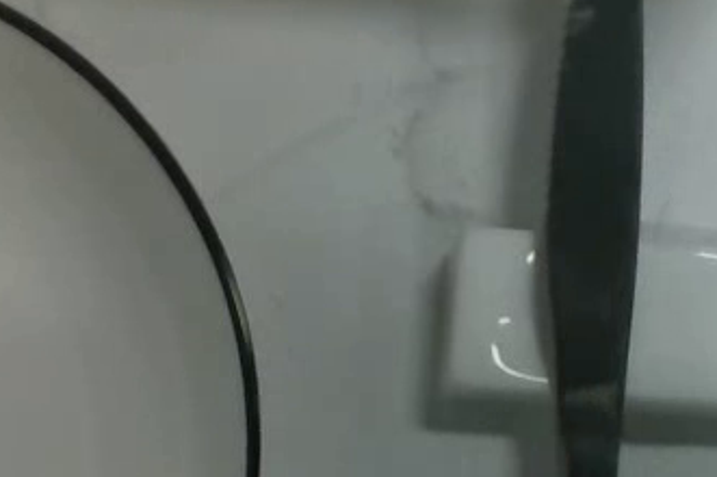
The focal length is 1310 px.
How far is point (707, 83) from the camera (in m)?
0.259
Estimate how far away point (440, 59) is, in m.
0.259
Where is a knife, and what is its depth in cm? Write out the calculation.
Location: (596, 133)
Endpoints: (552, 339), (626, 342)
Apparent span = sqrt((626 - 552)**2 + (342 - 339)**2) = 74 px
True span ~ 1.3 cm
Distance = focal length * true span / apparent span = 1310 * 1.3 / 74 = 23.0 cm
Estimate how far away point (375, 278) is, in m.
0.252
